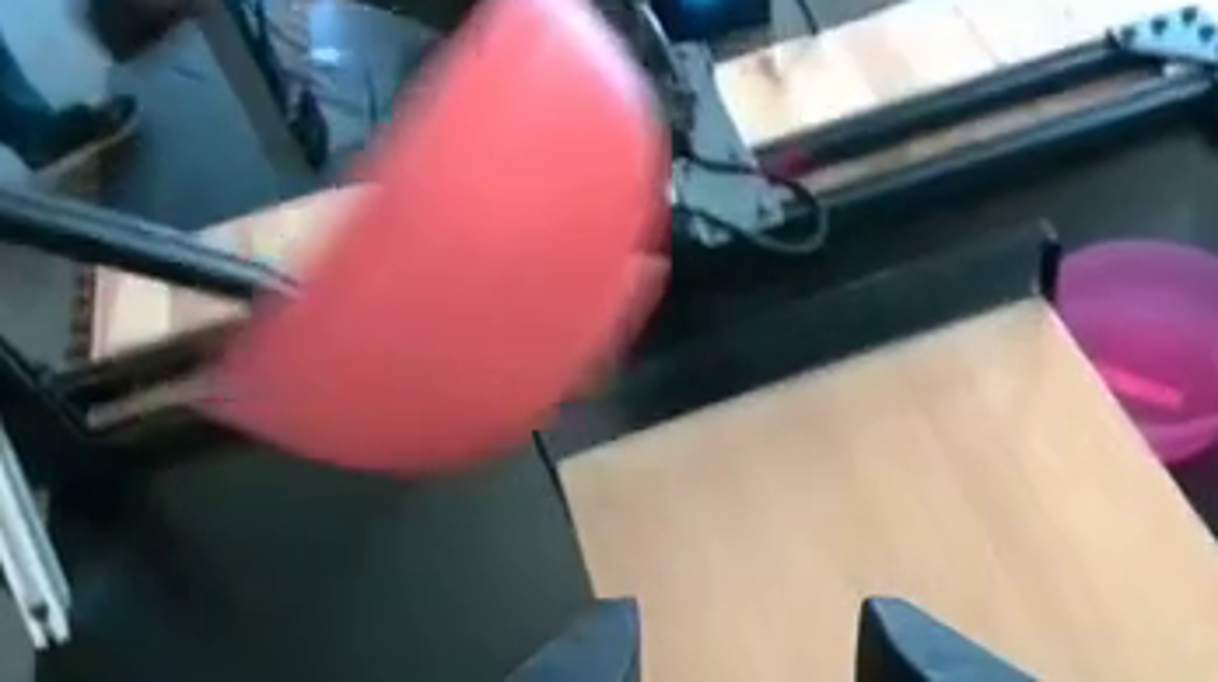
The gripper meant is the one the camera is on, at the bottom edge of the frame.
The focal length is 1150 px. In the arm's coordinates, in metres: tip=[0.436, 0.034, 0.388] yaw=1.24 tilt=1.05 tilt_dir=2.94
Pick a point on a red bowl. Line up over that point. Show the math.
Red bowl: at (470, 229)
Going straight down, the gripper lands: below the image
Offset right in the image ≈ -0.066 m
Offset up in the image ≈ 0.142 m
Image right, in the arm's axes = (cos(yaw), sin(yaw)) = (cos(1.24), sin(1.24)) = (0.325, 0.946)
Image up, in the arm's axes = (-sin(yaw), cos(yaw)) = (-0.946, 0.325)
Move = offset right × image right + offset up × image up = -0.066 × (0.325, 0.946) + 0.142 × (-0.946, 0.325) = (-0.156, -0.016) m
New position = tip + move = (0.436, 0.034) + (-0.156, -0.016) = (0.280, 0.018) m
Distance to move = √((-0.156)² + (-0.016)²) = 0.157 m
Lined up already (within 0.02 m)? 0.157 ≥ 0.02, so no
